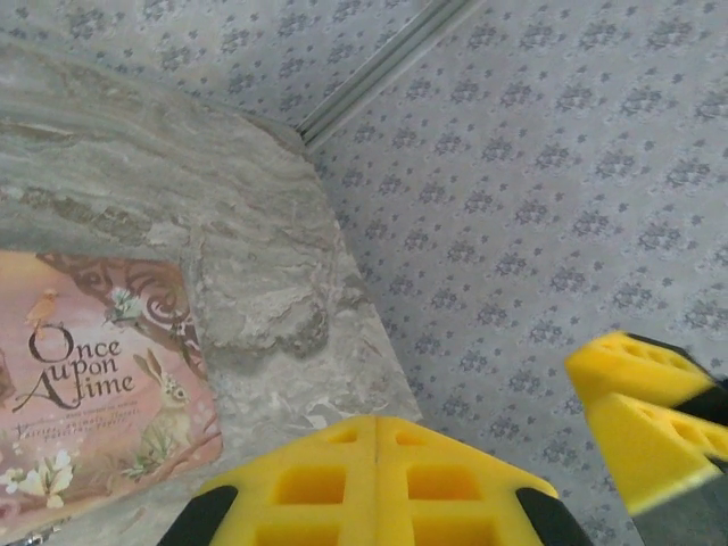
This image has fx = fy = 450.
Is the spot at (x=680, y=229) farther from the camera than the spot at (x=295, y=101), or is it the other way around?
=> The spot at (x=295, y=101)
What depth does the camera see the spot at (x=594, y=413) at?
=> 0.17 m
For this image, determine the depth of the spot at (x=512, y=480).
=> 0.06 m
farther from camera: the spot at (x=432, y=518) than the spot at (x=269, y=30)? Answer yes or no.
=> No
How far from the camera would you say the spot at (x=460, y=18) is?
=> 0.74 m
